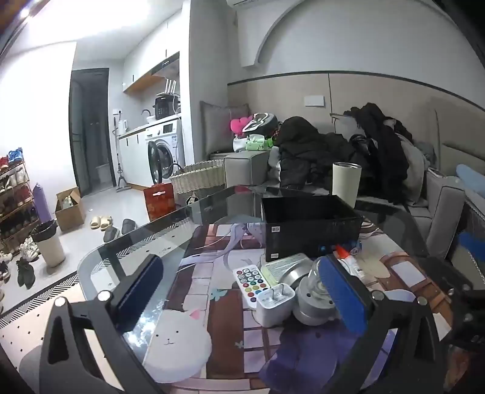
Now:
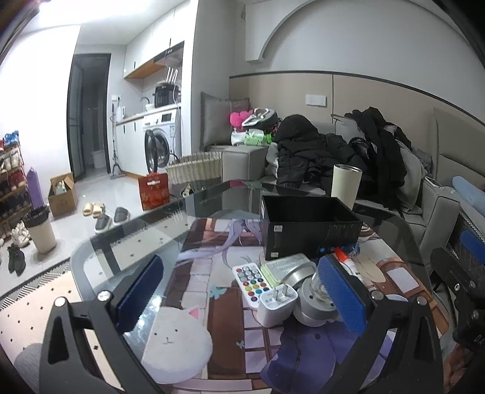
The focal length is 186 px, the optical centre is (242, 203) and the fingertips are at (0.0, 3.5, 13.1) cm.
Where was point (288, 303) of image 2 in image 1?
[285, 302]
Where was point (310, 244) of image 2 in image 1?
[310, 243]
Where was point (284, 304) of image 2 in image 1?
[281, 303]
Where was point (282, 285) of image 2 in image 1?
[279, 284]
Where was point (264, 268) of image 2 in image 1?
[264, 270]
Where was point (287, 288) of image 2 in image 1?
[283, 287]
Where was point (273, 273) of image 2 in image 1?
[273, 274]
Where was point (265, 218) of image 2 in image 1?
[263, 220]
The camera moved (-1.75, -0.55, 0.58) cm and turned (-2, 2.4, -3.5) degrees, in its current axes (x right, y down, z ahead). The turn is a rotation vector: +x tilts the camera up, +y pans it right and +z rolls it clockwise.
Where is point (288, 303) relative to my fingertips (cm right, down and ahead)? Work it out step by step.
Match in image 1: (285, 302)
Lens distortion: too large to triangulate
Depth by eye ≈ 17.6 cm
Right of the camera ≈ 5.0 cm
Down from the camera ≈ 10.9 cm
From the fingertips = (right, down, depth) - fingertips = (5.0, 10.9, 17.6) - (0.0, 3.5, 13.1) = (5.0, 7.4, 4.5) cm
Between the fingers? no
